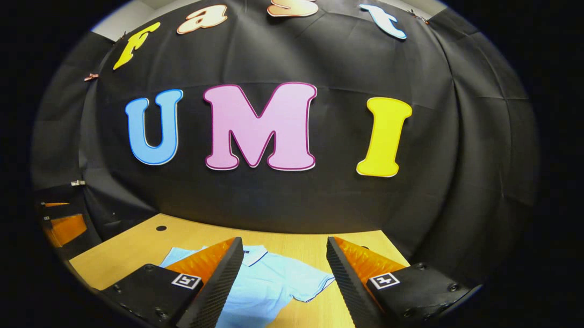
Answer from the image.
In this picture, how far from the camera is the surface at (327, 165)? About 53.1 cm.
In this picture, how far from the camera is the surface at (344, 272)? About 8.7 cm.
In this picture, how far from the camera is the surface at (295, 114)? About 48.9 cm.
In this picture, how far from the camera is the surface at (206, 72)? About 45.6 cm.
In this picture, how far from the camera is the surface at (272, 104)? About 48.2 cm.
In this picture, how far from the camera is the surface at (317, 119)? About 49.6 cm.
